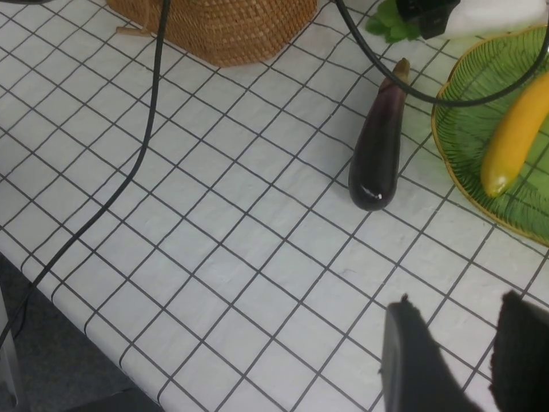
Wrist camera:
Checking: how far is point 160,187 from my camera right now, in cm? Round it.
Close to 53 centimetres.
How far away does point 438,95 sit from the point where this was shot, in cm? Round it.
Approximately 50 centimetres.
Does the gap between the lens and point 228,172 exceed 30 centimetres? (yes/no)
Yes
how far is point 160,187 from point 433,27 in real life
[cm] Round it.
Straight line: 30 centimetres.
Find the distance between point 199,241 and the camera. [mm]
Its depth is about 497 millimetres.
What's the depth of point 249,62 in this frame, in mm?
Roughly 592 millimetres from the viewpoint.
